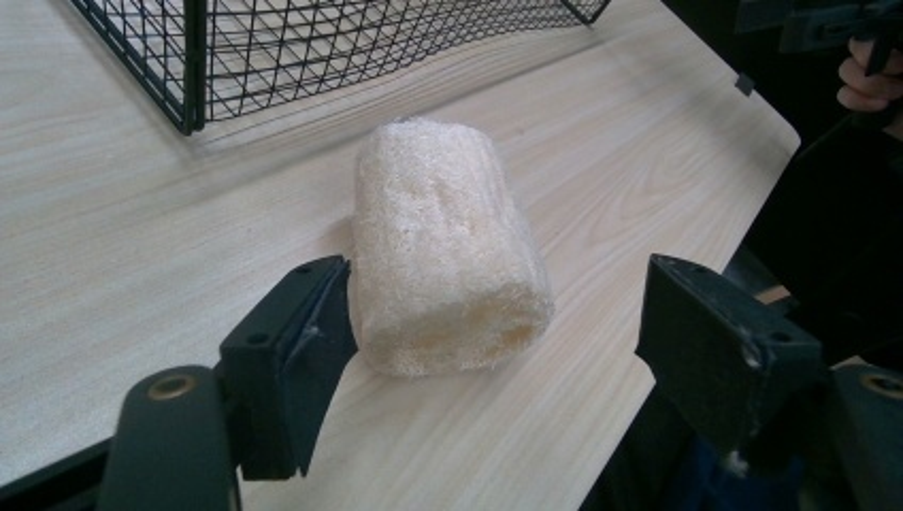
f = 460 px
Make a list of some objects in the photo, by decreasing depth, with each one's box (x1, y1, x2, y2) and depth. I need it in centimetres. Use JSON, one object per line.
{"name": "black wire basket", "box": [70, 0, 609, 134], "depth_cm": 15.0}
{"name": "beige loofah sponge", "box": [349, 119, 554, 377], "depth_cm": 12.9}

